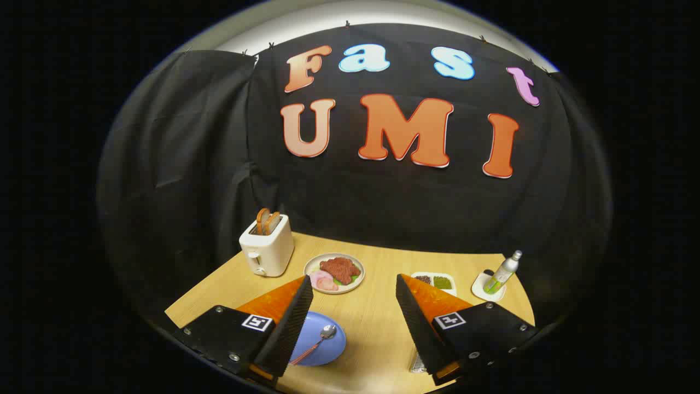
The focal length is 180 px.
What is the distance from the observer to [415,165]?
25.44 inches

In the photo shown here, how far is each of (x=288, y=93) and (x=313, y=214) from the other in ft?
2.377

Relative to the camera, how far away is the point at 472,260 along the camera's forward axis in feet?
1.920

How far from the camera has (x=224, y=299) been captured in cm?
35.1

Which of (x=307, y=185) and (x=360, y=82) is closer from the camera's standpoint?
(x=360, y=82)

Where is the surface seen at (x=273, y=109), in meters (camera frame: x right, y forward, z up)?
(-0.422, 0.730, 0.557)

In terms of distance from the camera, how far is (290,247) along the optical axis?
2.042ft

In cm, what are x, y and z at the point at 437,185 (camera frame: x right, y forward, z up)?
(32.2, 64.6, 8.5)

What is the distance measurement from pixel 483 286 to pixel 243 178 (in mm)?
1240

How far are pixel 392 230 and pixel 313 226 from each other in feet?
1.359

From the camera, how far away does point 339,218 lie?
2.779 feet

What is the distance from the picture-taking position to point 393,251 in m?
0.693

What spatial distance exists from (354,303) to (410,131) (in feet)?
2.244

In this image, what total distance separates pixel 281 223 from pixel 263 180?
489mm

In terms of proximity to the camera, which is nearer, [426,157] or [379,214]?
[426,157]

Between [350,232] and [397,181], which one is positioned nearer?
[397,181]

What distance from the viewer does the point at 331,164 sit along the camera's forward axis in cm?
75.6

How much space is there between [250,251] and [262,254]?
3.9 cm

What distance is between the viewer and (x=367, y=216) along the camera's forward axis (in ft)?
2.609

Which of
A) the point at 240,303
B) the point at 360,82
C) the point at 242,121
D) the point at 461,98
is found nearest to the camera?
the point at 240,303

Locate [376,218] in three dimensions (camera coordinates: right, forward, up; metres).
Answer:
(0.093, 0.782, -0.070)

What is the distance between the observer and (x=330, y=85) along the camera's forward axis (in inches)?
23.87

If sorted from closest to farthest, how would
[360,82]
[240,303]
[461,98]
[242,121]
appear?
[240,303], [461,98], [360,82], [242,121]
